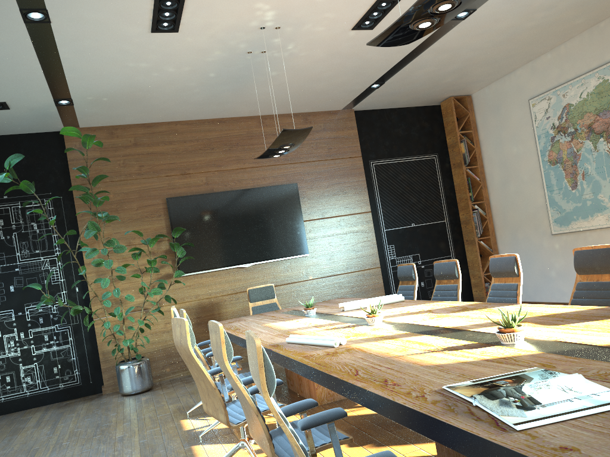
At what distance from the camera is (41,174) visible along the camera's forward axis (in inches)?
287

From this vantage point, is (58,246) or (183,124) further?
(183,124)

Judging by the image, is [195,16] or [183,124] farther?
[183,124]

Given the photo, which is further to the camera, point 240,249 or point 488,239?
point 488,239

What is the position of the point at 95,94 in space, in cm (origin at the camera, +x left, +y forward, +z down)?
(249, 628, -188)

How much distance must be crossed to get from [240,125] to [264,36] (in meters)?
2.78

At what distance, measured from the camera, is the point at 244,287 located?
26.2 ft

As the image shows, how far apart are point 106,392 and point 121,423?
77.4 inches

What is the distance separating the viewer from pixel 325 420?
2293 mm

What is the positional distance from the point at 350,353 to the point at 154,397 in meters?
4.24

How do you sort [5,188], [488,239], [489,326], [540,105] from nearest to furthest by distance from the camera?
[489,326] → [5,188] → [540,105] → [488,239]

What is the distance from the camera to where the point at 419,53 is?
6696 mm

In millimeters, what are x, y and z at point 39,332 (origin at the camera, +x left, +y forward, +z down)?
(3593, 7144, 1085)

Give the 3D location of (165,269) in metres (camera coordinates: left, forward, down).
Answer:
(2.02, 7.64, 0.24)

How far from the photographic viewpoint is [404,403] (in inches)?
74.4

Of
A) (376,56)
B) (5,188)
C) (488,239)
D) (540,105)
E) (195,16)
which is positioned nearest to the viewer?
(195,16)

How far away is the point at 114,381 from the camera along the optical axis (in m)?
7.32

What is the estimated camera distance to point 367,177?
350 inches

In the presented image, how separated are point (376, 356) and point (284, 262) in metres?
5.47

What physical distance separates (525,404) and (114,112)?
670 cm

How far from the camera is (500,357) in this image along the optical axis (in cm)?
232

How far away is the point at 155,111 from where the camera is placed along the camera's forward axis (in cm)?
724

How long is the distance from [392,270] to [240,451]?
213 inches
